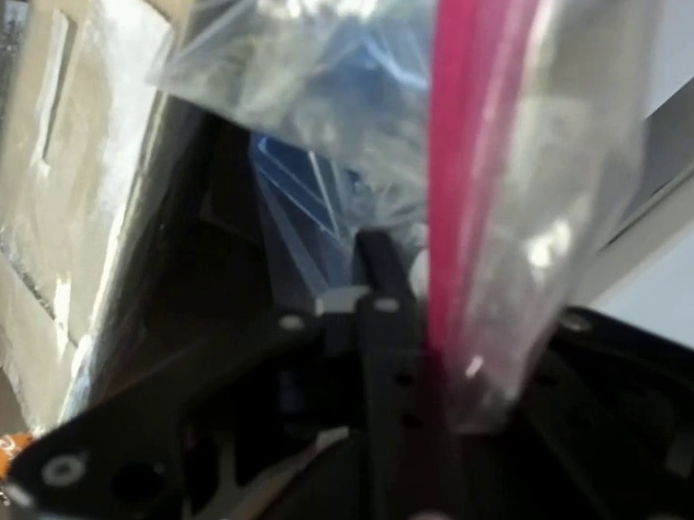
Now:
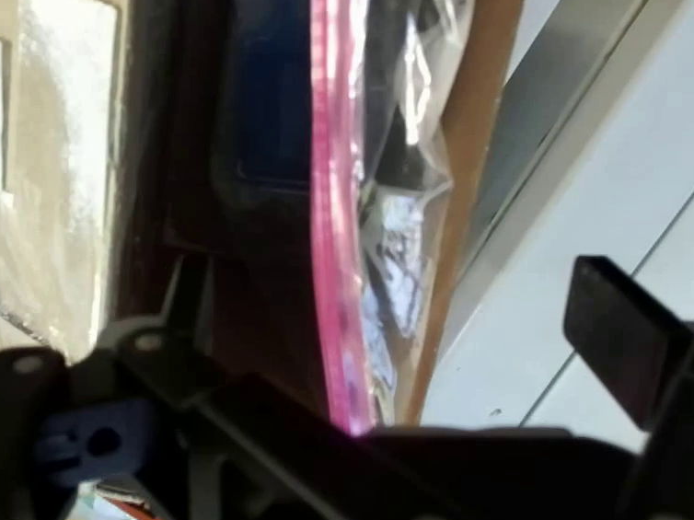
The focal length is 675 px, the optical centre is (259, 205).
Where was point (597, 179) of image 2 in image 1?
out of view
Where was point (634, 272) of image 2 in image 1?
out of view
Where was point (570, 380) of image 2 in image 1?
hidden
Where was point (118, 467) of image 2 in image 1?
on the gripper
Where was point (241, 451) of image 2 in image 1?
on the gripper
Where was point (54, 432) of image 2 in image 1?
on the gripper
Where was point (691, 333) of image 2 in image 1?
on the gripper
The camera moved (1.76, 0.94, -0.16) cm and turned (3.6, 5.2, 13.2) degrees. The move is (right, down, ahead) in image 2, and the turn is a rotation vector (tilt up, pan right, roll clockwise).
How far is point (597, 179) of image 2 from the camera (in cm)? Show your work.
Match in image 1: out of view, so can't triangulate
Estimated depth ≈ 42.1 cm
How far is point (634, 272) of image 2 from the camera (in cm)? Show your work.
Match in image 1: out of view, so can't triangulate
Estimated depth ≈ 44.4 cm
